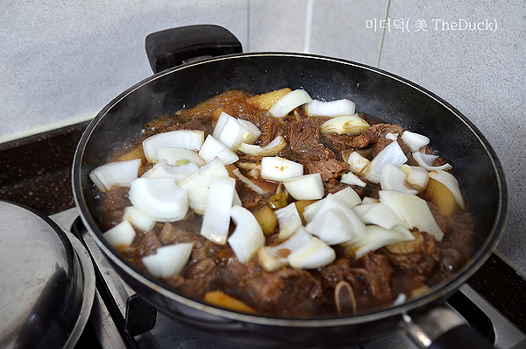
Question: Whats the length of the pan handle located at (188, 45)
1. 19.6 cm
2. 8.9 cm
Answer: 2

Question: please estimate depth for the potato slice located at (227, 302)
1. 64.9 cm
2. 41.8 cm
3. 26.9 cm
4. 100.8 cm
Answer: 2

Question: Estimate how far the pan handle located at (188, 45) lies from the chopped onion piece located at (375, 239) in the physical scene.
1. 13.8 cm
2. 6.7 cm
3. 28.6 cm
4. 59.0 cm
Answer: 3

